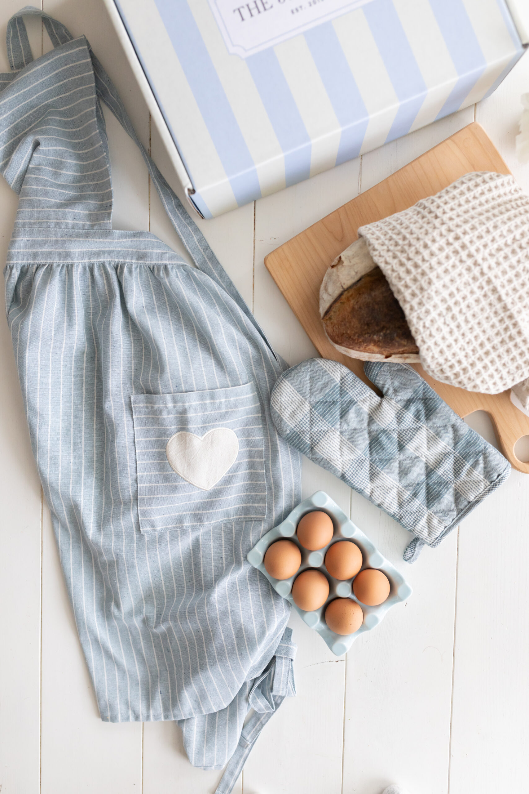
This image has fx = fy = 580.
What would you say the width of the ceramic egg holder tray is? Approx. 11.8 cm
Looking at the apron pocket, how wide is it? Approx. 15.5 cm
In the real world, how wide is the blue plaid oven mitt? Approx. 14.9 cm
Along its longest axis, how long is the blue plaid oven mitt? Approx. 27.3 cm
